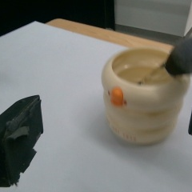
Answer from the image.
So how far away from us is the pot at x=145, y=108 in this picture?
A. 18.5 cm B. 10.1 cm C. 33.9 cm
A.

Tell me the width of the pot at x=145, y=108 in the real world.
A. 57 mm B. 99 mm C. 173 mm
B.

